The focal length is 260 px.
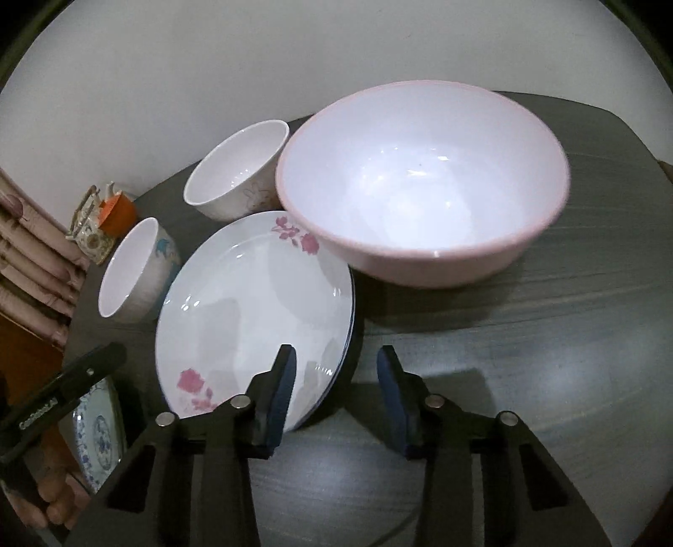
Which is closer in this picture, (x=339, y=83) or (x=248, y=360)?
(x=248, y=360)

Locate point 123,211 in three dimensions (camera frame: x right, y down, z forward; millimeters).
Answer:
(-388, -137, 345)

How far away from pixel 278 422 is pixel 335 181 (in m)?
0.153

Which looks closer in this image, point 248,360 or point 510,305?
point 510,305

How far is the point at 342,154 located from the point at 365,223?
0.054m

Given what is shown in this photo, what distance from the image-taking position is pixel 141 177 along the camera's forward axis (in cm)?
40.7

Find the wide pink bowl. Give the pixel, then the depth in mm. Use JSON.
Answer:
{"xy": [421, 189], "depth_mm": 174}

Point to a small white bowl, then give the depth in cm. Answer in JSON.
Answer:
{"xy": [240, 168], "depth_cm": 25.0}

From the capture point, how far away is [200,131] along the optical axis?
1.093ft

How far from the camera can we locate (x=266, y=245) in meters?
0.204

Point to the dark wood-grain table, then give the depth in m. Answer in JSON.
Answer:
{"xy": [547, 337], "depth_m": 0.119}

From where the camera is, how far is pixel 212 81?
0.846 ft

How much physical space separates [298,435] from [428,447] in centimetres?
10.7

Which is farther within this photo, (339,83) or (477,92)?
(339,83)

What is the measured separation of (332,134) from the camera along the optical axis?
0.161 metres

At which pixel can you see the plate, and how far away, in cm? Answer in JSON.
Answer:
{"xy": [253, 312], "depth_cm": 19.0}

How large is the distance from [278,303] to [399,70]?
324 millimetres

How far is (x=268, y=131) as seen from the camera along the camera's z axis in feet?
0.712

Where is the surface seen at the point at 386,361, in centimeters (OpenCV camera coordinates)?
(2.1, 3.0, 10.2)

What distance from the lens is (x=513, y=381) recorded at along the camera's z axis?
0.117 m

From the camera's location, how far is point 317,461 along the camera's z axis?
0.132 meters
